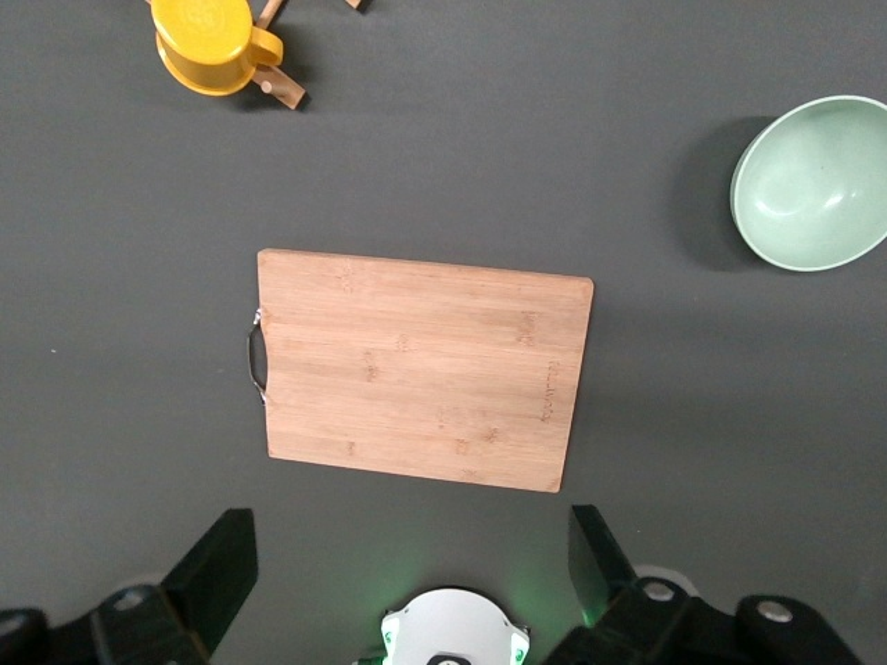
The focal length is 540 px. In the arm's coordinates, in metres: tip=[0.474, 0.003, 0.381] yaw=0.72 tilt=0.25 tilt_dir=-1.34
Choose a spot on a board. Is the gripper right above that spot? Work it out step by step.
Board: at (426, 370)
Spot straight below the gripper: (482, 284)
Offset right in the picture: about -0.058 m
Offset up in the picture: about -0.090 m
Picture right, in the arm's axes = (cos(yaw), sin(yaw)) = (cos(0.72), sin(0.72)) = (0.752, 0.659)
Picture up, in the arm's axes = (-sin(yaw), cos(yaw)) = (-0.659, 0.752)
Move = offset right * picture right + offset up * picture up = -0.058 * (0.752, 0.659) + (-0.090) * (-0.659, 0.752) = (0.016, -0.106) m
New position = tip + move = (0.474, 0.003) + (0.016, -0.106) = (0.490, -0.103) m
Distance to move = sqrt(0.016^2 + (-0.106)^2) = 0.107 m
Lined up (within 0.02 m)? 0.107 >= 0.02, so no
